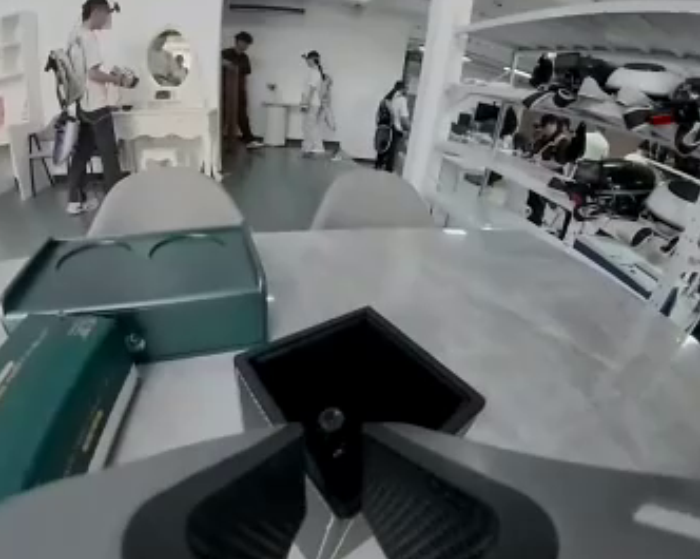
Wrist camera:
How far apart are the point at (228,24) and the point at (144,300) in real space, point to point, in centimeters? 569.8 cm
i need the depth for the point at (114,389)
Answer in centimeters. 20.1 cm
The point at (127,55) — depth, in centimeters? 227.4 cm
I wonder if the point at (144,300) is further away from the camera than the point at (570,283). Reply YES or NO. NO
